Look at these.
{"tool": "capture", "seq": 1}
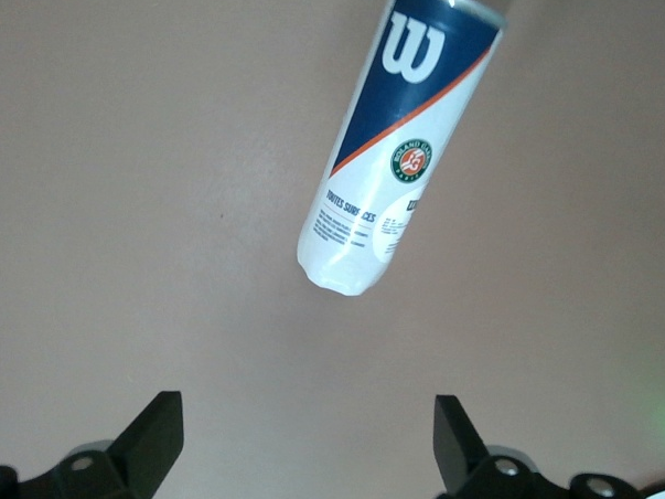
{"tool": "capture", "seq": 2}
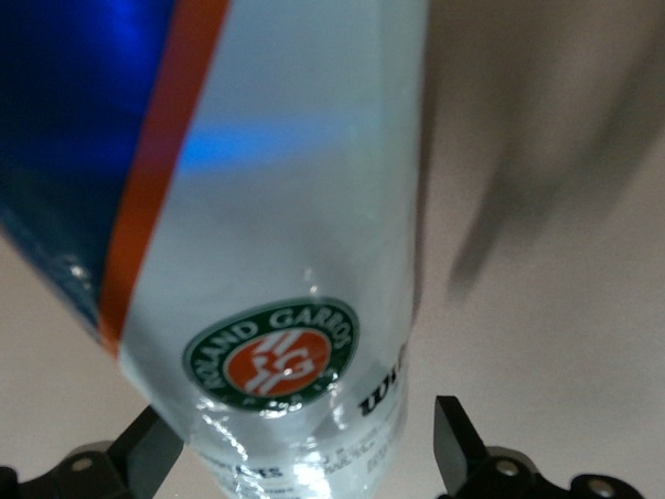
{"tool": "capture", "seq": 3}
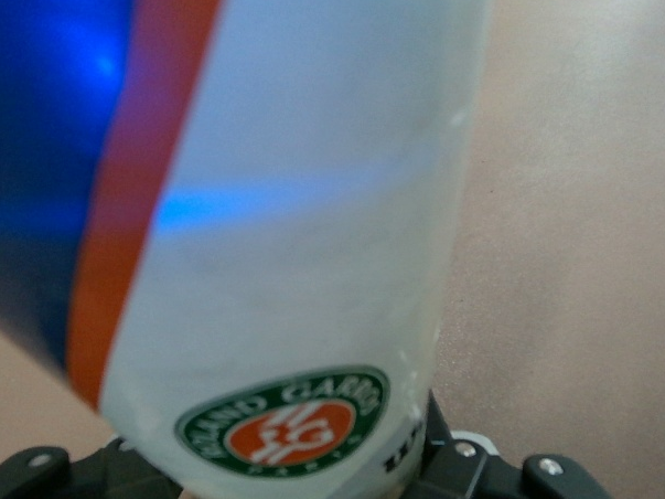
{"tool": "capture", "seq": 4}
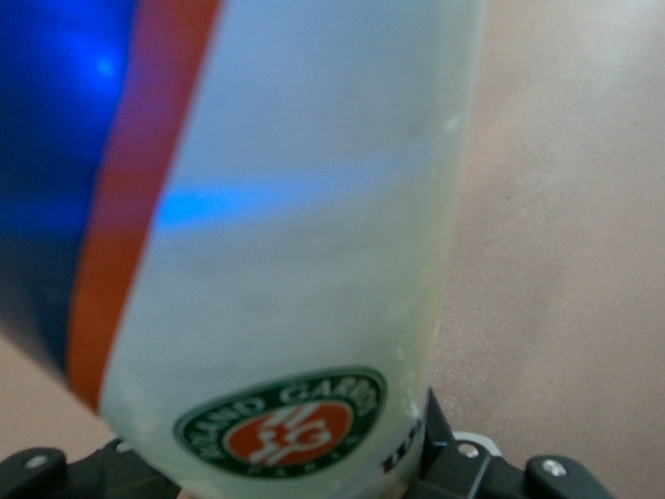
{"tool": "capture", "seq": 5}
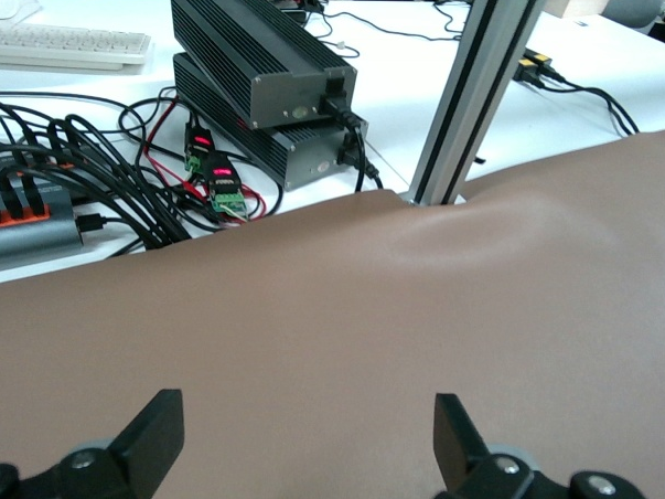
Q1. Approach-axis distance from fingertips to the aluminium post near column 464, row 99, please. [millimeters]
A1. 233

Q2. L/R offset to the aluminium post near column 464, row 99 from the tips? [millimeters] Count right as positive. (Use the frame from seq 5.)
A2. +124

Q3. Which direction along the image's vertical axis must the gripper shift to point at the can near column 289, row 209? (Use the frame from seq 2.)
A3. up

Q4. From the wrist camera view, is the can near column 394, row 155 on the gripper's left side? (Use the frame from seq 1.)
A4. no

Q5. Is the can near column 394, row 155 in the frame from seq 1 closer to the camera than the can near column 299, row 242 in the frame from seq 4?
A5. no

